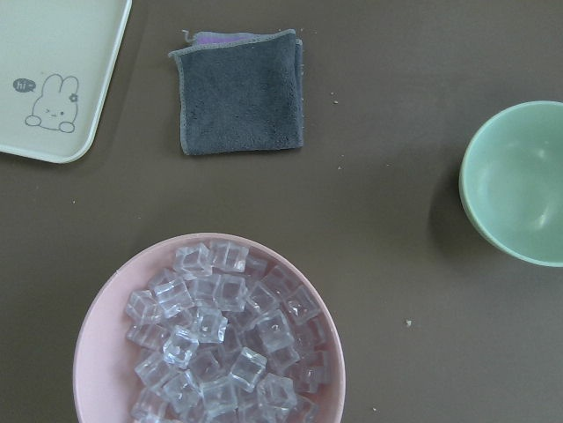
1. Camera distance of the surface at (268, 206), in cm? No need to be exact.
40
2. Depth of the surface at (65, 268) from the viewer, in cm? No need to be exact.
42
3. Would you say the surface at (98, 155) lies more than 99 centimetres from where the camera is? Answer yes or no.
no
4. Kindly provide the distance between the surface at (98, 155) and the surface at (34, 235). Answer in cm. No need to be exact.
11
